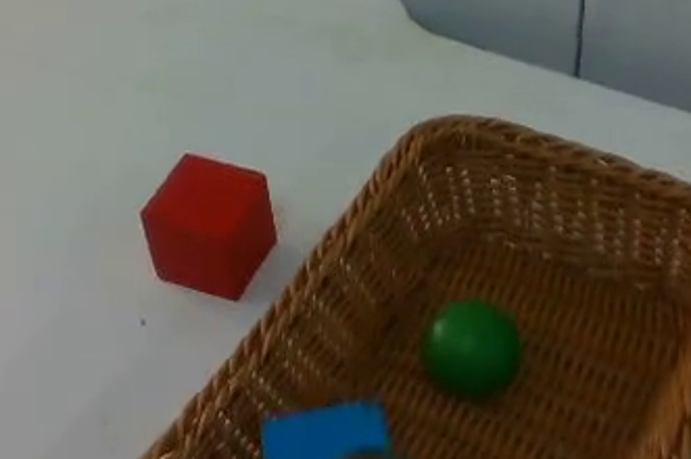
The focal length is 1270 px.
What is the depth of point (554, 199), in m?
0.63
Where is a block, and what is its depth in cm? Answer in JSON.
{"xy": [305, 445], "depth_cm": 49.8}
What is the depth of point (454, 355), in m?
0.56
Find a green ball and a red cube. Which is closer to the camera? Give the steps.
Green ball: at (472, 345), depth ≈ 55.6 cm
Red cube: at (207, 220), depth ≈ 62.4 cm
Compare the depths: 55.6 < 62.4
Closer to the camera: green ball
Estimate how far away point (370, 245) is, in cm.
60.0
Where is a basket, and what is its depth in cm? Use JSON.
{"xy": [639, 278], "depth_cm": 61.9}
